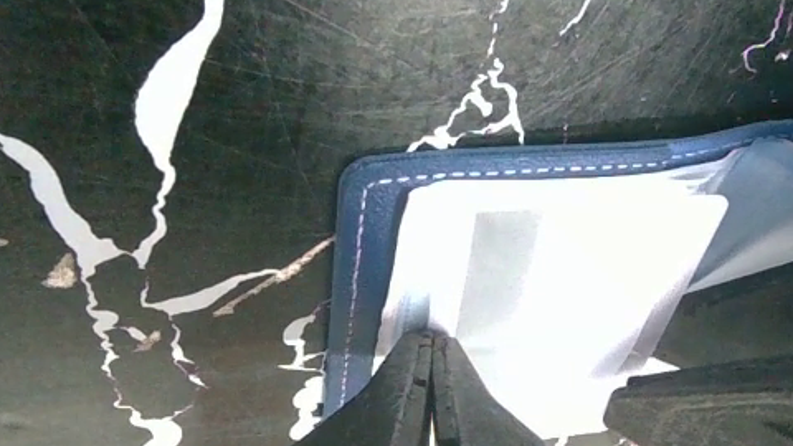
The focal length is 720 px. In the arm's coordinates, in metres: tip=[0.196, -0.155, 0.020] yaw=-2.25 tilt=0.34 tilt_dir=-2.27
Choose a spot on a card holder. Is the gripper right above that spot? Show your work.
Card holder: at (612, 248)
Going straight down, the gripper lands at: (418, 323)
Gap right in the picture: about 0.038 m
Gap up in the picture: about 0.019 m
Picture right, in the arm's axes = (cos(yaw), sin(yaw)) = (cos(-2.25), sin(-2.25)) = (-0.628, -0.778)
Picture up, in the arm's axes = (-sin(yaw), cos(yaw)) = (0.778, -0.628)
Move = gap right * picture right + gap up * picture up = 0.038 * (-0.628, -0.778) + 0.019 * (0.778, -0.628) = (-0.009, -0.041) m
New position = tip + move = (0.196, -0.155) + (-0.009, -0.041) = (0.187, -0.196) m
Distance to move = sqrt((-0.009)^2 + (-0.041)^2) = 0.042 m
Lined up (within 0.02 m)? 0.042 >= 0.02, so no
